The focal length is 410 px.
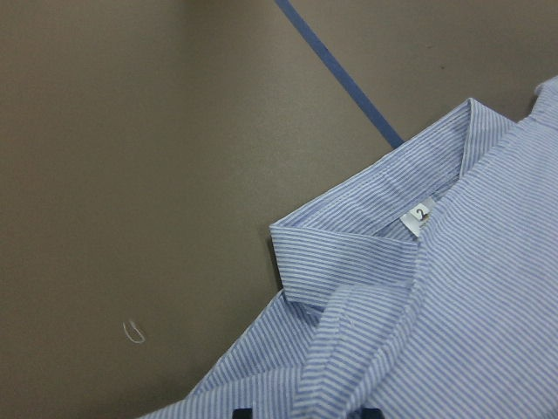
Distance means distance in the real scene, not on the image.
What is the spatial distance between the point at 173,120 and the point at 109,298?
116mm

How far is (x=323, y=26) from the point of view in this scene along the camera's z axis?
12.12 inches

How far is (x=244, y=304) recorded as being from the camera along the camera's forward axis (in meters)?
0.214

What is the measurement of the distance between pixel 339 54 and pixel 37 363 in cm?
26.8

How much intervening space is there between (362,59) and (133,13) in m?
0.170

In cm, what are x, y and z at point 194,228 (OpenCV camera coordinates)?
(-4.8, 0.9, 23.0)

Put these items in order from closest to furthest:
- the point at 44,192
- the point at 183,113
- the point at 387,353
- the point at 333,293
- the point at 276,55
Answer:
the point at 387,353 < the point at 333,293 < the point at 44,192 < the point at 183,113 < the point at 276,55

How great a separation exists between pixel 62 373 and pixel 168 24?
237mm

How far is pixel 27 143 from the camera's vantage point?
0.244m

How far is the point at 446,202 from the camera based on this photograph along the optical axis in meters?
0.214

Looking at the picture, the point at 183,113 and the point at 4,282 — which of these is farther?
the point at 183,113

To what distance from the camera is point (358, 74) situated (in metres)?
0.291

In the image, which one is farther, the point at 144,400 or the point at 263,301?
the point at 263,301

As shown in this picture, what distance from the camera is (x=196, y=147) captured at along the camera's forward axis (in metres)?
0.253

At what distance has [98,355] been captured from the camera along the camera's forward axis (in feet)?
0.650

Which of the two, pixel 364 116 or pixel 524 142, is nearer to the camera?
pixel 524 142

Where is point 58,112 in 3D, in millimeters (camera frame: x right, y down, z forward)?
(-139, -63, 255)

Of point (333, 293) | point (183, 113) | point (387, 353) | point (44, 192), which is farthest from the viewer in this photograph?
point (183, 113)

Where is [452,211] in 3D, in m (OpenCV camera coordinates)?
(0.090, 0.000, 0.212)

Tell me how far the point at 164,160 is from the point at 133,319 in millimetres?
96

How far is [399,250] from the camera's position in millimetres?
227

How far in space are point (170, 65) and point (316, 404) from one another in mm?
230

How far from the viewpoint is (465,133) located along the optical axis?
0.876 ft
